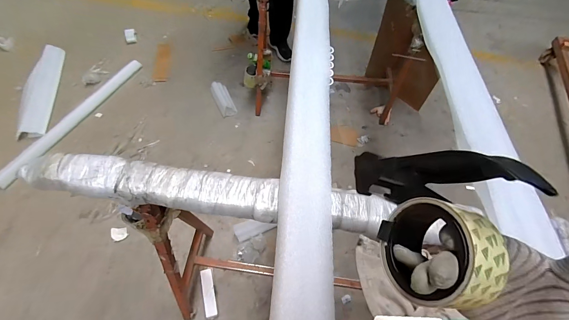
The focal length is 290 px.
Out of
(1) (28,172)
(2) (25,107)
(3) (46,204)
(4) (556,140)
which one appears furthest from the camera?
(4) (556,140)

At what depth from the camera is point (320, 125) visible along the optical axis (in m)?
0.671

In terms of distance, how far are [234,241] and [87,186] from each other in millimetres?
870

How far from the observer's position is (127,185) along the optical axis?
1.967 ft

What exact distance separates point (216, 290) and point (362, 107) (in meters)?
1.403

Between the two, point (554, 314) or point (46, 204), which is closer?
point (554, 314)

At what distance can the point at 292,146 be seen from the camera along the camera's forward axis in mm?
621

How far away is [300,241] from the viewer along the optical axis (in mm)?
509

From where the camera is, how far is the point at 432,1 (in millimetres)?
1015

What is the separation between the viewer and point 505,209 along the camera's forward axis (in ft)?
1.910

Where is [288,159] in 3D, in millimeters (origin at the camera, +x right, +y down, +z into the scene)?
(9, 0, 606)

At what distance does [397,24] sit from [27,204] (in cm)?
209.2

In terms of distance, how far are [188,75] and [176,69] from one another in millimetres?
105

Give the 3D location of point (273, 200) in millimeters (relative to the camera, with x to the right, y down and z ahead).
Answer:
(-22, 83, 604)

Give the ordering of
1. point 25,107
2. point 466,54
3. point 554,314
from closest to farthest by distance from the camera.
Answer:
point 554,314, point 466,54, point 25,107

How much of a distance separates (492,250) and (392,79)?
1.764m

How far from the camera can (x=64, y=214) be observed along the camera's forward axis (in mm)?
1405

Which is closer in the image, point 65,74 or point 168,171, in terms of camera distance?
point 168,171

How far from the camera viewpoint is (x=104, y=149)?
5.346 ft

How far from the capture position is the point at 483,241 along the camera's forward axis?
210 millimetres

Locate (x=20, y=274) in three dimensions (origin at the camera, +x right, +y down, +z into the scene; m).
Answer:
(-1.165, 0.506, 1.290)

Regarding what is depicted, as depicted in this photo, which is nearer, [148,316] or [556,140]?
[148,316]

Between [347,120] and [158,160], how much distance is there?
1.172m
